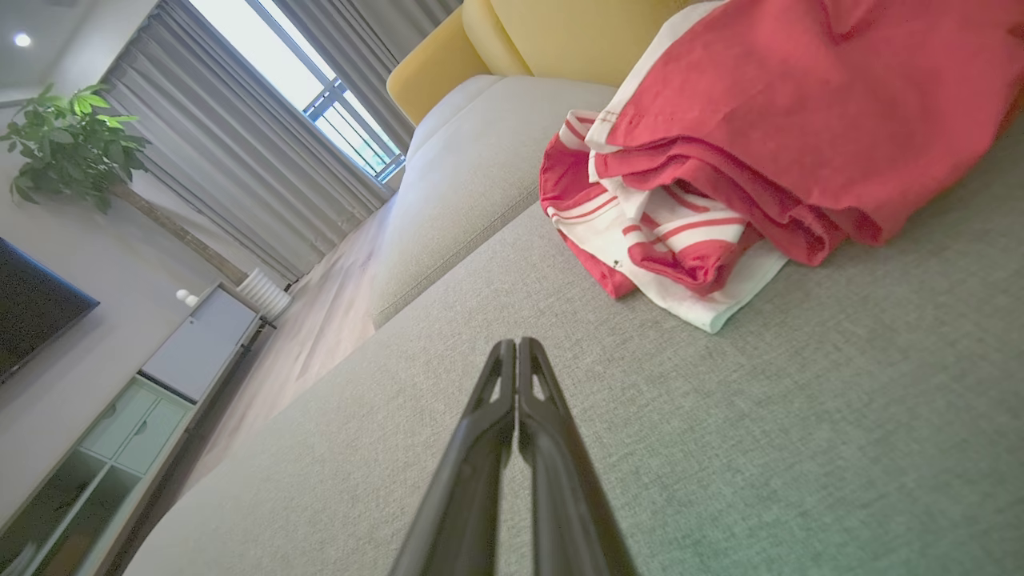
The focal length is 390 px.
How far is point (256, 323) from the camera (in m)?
2.742
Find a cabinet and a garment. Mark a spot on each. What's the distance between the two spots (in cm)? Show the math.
Cabinet: at (199, 343), depth ≈ 227.7 cm
Garment: at (752, 160), depth ≈ 15.1 cm
Offset across the image ≈ 194.8 cm
Depth offset = 227.7 − 15.1 = 212.6 cm
Distance = √(offset across the image² + depth offset²) = √(194.8² + 212.6²) = 288.4 cm
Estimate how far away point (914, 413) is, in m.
0.113
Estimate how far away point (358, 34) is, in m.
2.909
